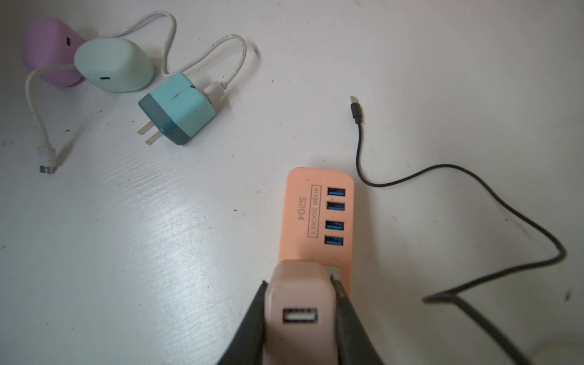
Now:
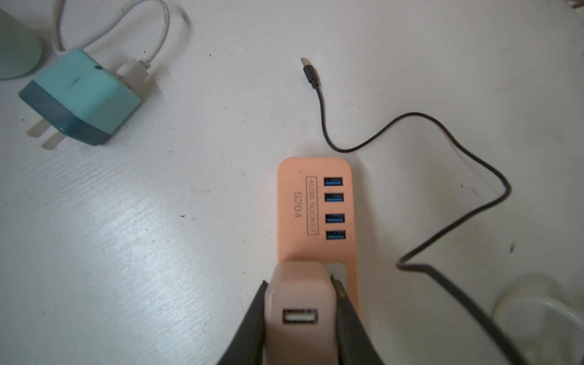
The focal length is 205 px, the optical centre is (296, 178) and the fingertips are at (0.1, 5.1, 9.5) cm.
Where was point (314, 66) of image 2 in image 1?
[361, 105]
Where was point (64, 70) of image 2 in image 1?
[170, 87]
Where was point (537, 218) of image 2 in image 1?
out of view
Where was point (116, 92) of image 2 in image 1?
[201, 105]
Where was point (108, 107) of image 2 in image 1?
[194, 116]
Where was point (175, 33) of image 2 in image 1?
[247, 63]
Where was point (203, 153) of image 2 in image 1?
[257, 160]
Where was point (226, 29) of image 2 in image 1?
[288, 62]
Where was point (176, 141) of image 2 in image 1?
[238, 148]
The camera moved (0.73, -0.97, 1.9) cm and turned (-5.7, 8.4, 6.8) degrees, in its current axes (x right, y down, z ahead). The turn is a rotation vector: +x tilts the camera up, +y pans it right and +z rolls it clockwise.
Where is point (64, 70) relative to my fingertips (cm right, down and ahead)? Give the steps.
Match in image 1: (170, 87)
Lens distortion: small
Corrected for the turn = (170, 87) rotated by (5.7, -8.4, -6.8) degrees = (102, 69)
Shift in x = 102 - 64 = 38 px
Pixels from centre = 102 - 296 = -194 px
Depth = (focal length * move right - pixels from centre * move ahead) / shift = (205 * 0.73 - (-194) * 1.9) / 38 = (149.65 - (-368.6)) / 38 = 518.25 / 38 = 13.6 cm
Right of the camera ~ -15.5 cm
Down from the camera ~ -6.7 cm
From the fingertips = (right, down, depth) - fingertips = (-15.5, -6.7, 13.6) - (0.1, 5.1, 9.5) = (-15.6, -11.8, 4.1) cm
Would the fingertips close on that exact spot? no
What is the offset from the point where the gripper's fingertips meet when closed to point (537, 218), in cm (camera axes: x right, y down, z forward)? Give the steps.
Match in image 1: out of view, so can't triangulate
Depth by eye ~ 17.8 cm
Right of the camera ~ 21.0 cm
Down from the camera ~ 3.3 cm
From the fingertips = (right, down, depth) - fingertips = (21.0, 3.3, 17.8) - (0.1, 5.1, 9.5) = (20.9, -1.8, 8.3) cm
Would the fingertips close on that exact spot? no
